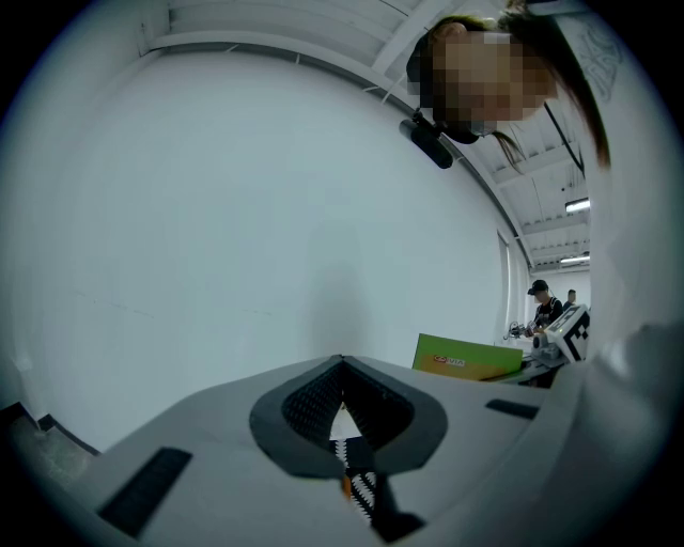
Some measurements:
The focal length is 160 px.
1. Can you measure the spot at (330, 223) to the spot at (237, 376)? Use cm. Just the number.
51.4
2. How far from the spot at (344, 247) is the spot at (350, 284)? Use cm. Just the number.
11.8
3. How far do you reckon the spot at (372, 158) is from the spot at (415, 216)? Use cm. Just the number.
30.5
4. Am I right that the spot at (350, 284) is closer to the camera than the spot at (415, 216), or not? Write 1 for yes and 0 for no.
1
